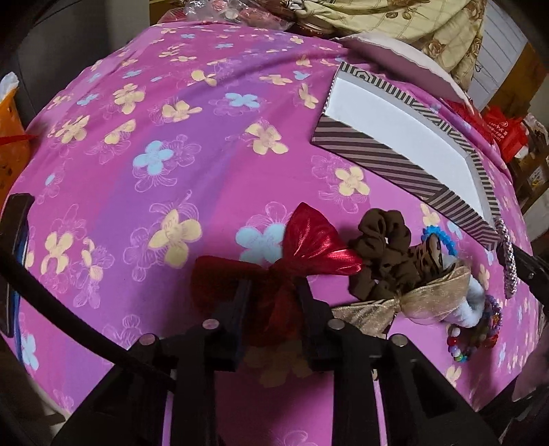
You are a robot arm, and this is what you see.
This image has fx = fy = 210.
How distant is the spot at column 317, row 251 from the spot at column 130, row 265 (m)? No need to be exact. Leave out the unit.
0.13
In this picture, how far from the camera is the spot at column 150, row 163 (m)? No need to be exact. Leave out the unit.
0.15
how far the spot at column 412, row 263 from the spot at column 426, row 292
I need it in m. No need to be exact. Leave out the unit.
0.03
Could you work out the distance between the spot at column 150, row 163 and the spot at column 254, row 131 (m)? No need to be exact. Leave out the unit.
0.10
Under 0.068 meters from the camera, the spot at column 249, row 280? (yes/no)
no
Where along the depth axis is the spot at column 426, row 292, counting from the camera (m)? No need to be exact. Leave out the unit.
0.10
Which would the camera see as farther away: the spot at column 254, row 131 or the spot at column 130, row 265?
spot at column 254, row 131
